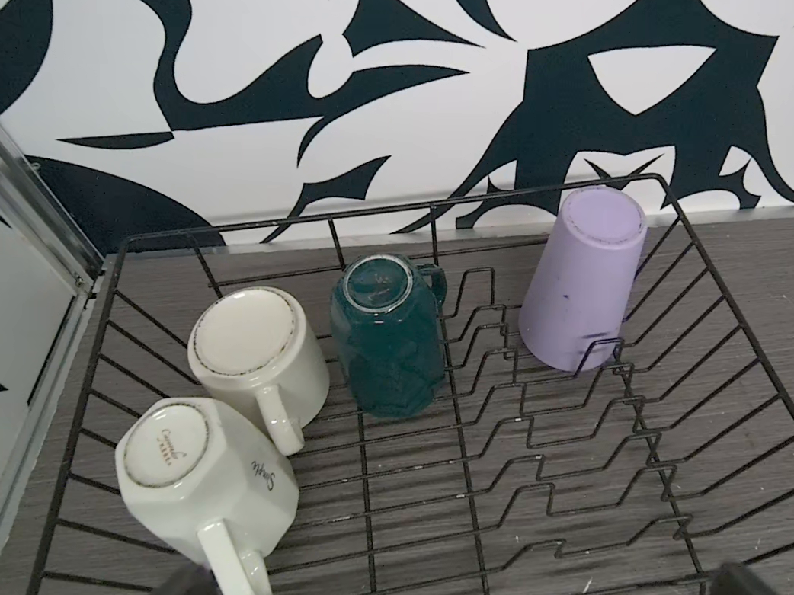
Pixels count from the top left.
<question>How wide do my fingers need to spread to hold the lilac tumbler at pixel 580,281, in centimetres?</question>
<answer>7.1</answer>
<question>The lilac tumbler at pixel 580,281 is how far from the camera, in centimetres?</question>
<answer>37.6</answer>
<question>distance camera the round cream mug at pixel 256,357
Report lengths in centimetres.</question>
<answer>33.9</answer>
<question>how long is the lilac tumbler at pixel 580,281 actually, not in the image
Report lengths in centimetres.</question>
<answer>15.1</answer>
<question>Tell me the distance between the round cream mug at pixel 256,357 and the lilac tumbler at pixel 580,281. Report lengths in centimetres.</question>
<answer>23.3</answer>
